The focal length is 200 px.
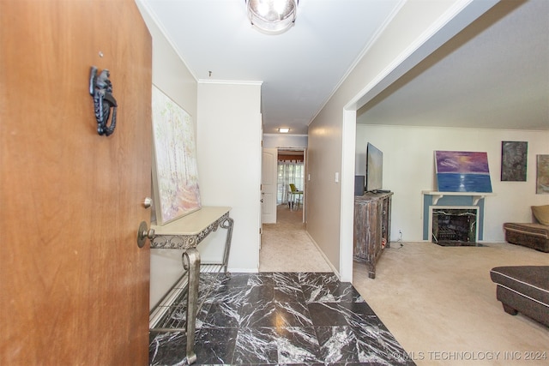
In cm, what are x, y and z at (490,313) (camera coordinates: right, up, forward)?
(202, -122, 186)

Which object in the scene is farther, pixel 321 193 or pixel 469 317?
pixel 321 193

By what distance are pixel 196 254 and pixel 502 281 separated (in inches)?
107

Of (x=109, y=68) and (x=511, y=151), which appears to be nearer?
(x=109, y=68)

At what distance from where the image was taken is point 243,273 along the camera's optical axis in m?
2.47

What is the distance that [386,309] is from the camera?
1879mm

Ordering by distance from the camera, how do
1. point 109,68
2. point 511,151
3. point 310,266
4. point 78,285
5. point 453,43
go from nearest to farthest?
point 78,285
point 109,68
point 453,43
point 310,266
point 511,151

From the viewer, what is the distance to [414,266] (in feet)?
9.30

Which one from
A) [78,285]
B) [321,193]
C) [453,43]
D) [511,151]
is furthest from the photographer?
[511,151]

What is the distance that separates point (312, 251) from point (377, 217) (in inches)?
50.2

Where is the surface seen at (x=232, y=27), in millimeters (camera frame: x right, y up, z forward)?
(-330, 1230, 1567)

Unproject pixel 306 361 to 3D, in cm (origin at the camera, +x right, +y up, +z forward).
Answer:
(22, -120, 133)

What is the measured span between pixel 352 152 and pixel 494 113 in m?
2.88

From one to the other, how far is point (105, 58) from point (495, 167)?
6.21 meters

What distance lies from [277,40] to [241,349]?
2.43 metres

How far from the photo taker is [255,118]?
8.11 feet

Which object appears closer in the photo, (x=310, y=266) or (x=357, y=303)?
(x=357, y=303)

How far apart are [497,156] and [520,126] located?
630mm

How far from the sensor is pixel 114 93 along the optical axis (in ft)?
2.31

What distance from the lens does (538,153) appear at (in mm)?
4121

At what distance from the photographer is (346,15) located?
56.0 inches

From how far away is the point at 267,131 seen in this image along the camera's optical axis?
16.9ft

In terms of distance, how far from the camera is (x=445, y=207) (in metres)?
4.01
